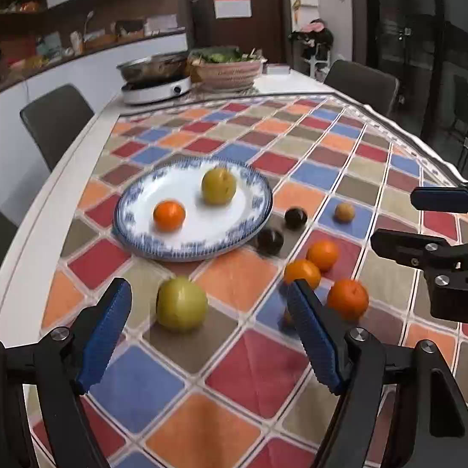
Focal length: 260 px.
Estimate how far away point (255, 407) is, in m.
0.165
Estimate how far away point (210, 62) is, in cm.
84.5
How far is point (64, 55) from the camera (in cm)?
156.3
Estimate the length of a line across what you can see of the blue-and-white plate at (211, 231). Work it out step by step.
Physical size ≈ 21.5 cm
Edge pixels: (115, 209), (271, 209)
Size in pixels = 271 - 115 = 156 px
